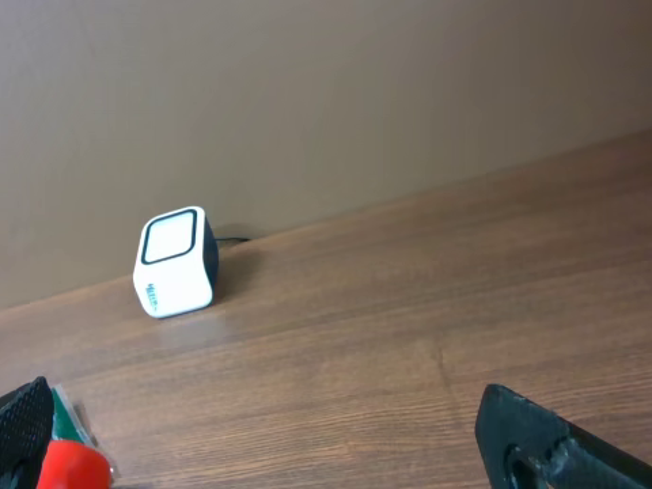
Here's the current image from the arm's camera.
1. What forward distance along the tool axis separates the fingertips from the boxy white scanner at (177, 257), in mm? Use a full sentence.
The along-axis distance from the fingertips to the boxy white scanner at (177, 257) works out to 383 mm.
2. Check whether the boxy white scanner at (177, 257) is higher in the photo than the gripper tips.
Yes.
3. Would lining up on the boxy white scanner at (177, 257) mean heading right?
no
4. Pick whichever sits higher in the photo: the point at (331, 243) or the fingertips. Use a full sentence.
In the photo, the point at (331, 243) appears higher than the fingertips.
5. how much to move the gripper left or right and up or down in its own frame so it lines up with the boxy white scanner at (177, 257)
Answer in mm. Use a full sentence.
To line the gripper up with the boxy white scanner at (177, 257) in its own frame, it should move 104 mm left and 155 mm down.
